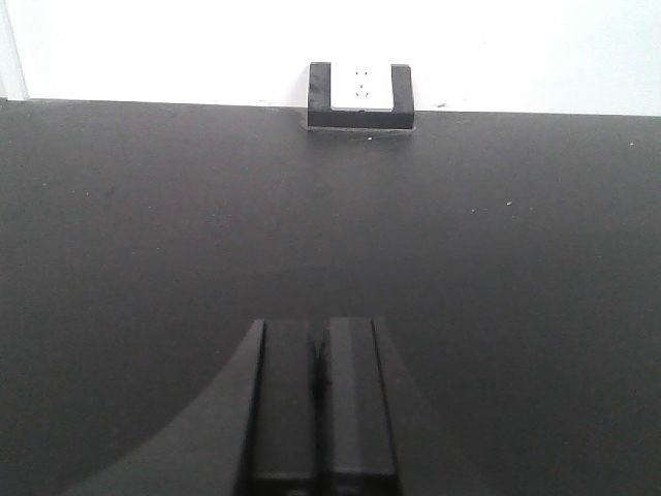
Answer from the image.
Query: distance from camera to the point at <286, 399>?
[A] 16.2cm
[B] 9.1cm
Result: [B] 9.1cm
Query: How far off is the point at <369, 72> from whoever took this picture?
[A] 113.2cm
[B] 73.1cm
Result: [B] 73.1cm
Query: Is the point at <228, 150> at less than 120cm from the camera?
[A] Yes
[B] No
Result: [A] Yes
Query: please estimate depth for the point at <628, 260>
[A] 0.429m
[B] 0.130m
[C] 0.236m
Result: [A] 0.429m
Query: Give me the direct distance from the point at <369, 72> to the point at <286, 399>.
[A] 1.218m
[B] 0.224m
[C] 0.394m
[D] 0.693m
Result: [D] 0.693m
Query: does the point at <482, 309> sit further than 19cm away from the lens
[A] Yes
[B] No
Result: [A] Yes
